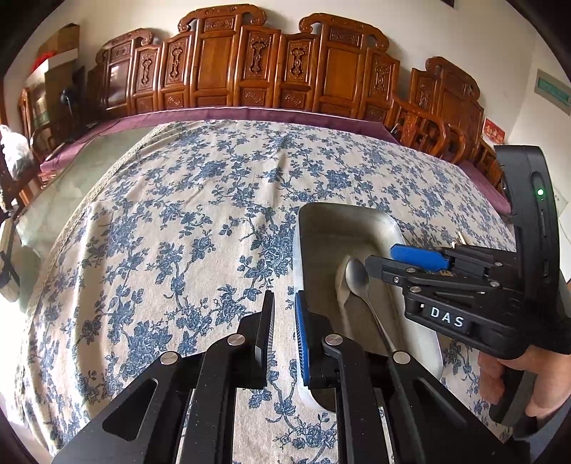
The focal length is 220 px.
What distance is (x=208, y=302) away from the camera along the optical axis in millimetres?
207

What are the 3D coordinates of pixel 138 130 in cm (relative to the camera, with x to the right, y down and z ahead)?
(-45.3, -34.9, 50.0)

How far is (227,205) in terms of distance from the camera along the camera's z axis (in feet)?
0.988

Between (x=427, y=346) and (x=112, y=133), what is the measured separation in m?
0.918

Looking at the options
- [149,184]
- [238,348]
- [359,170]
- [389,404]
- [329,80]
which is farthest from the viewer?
[329,80]

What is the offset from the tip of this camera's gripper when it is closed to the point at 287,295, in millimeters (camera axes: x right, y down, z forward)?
(3, 20, 93)

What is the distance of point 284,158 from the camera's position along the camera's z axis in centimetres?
41.1

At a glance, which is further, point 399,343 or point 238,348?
point 399,343

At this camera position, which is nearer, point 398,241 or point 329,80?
point 398,241

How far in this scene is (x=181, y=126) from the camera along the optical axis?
49.8cm

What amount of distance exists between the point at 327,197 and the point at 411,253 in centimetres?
19.3

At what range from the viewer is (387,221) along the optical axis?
244 mm

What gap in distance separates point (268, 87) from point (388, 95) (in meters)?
0.693

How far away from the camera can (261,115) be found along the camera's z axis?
35.61 inches

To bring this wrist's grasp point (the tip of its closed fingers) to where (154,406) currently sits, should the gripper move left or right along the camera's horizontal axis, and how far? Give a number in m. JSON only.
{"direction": "left", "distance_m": 0.038}

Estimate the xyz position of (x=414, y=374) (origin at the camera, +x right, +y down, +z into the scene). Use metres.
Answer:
(0.043, 0.044, 0.053)

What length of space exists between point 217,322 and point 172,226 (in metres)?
0.149

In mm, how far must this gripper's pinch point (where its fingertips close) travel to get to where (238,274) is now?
113

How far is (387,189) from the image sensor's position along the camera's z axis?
1.268 ft

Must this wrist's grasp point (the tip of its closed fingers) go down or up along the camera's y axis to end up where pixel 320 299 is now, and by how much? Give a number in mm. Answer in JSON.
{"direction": "down", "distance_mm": 24}

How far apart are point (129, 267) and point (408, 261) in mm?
303

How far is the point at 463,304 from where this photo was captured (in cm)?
8.4

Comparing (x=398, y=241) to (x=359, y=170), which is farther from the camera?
(x=359, y=170)

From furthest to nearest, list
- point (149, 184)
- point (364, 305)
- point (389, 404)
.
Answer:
point (149, 184) → point (364, 305) → point (389, 404)

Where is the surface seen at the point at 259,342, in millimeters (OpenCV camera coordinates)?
(-10, 39, 79)

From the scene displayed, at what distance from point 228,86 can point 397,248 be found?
1.226 m

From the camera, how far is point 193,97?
38.28 inches
